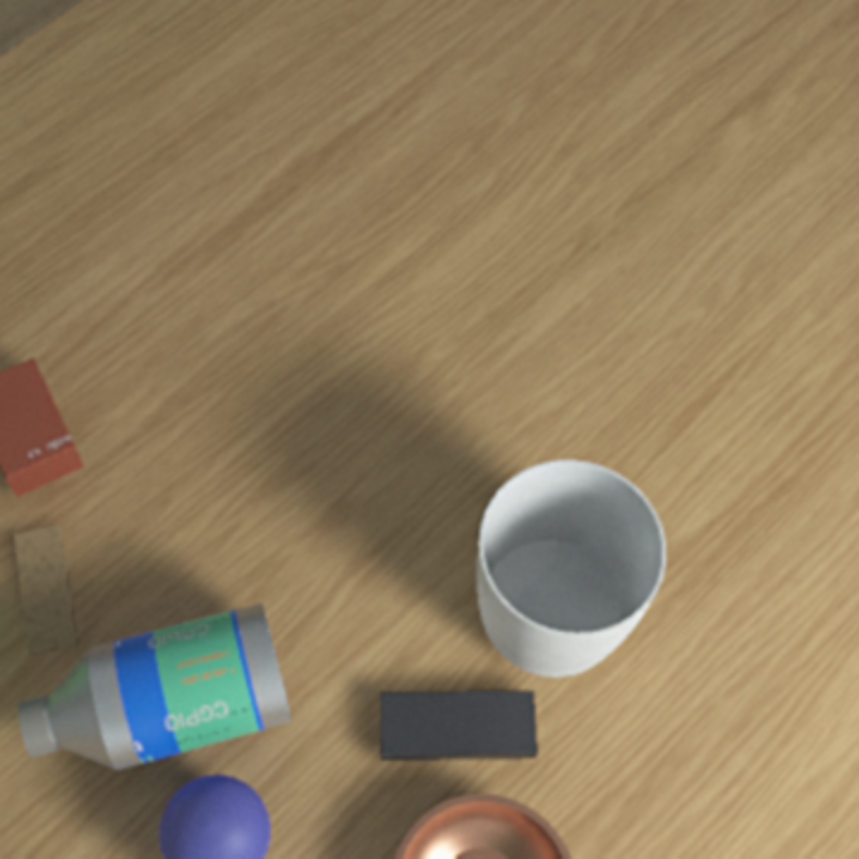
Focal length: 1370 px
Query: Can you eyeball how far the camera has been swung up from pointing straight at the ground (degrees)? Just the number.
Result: 25
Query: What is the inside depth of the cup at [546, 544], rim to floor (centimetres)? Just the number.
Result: 9.9
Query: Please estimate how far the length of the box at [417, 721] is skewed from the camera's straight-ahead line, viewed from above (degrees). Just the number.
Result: 85
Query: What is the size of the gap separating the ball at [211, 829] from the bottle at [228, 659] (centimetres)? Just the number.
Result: 1.6
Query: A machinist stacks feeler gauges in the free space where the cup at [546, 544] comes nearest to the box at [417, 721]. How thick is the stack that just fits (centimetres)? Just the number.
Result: 1.1
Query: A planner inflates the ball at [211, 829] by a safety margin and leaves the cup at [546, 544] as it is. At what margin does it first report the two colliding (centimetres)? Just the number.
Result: 15.0
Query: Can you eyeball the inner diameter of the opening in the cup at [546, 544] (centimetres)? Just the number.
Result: 9.2
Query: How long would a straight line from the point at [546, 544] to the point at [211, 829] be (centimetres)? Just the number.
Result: 25.2
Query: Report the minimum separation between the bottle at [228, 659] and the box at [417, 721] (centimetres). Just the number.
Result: 4.8
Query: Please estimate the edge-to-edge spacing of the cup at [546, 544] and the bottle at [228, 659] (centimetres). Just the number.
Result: 11.2
